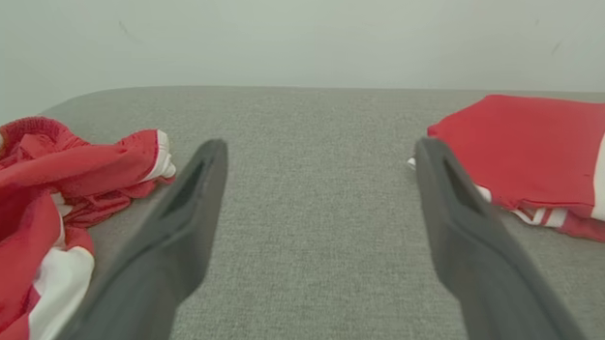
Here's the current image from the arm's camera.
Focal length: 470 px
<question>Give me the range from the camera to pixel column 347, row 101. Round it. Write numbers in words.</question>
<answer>forty-five centimetres</answer>
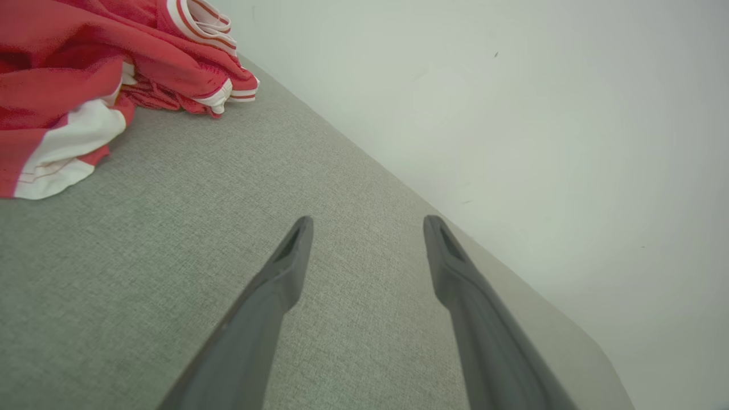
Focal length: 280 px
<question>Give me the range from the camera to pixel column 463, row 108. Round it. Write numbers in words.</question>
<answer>fifty-four centimetres</answer>
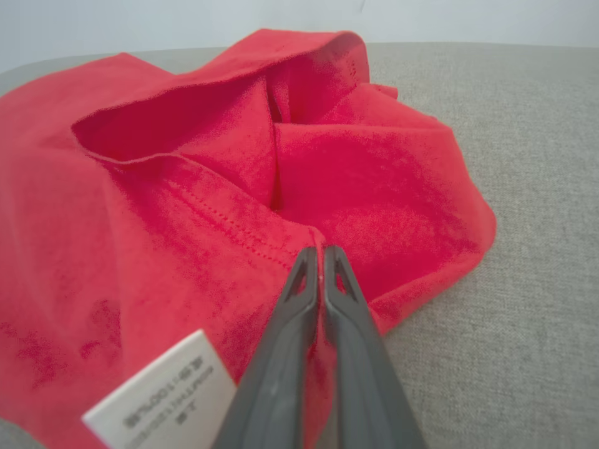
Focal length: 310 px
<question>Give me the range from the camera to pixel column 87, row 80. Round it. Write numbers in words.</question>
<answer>twenty-one centimetres</answer>
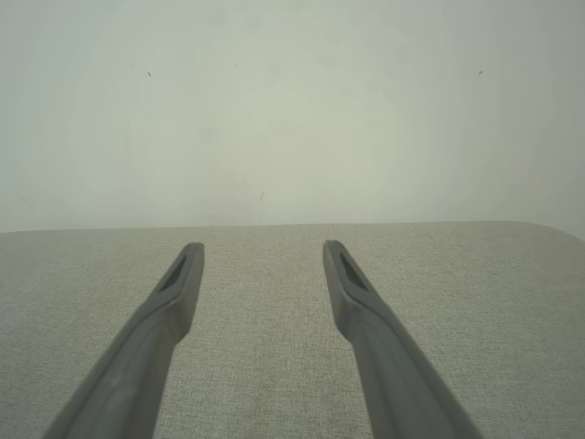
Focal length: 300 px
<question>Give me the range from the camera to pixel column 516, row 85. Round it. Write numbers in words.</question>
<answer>fifty-one centimetres</answer>
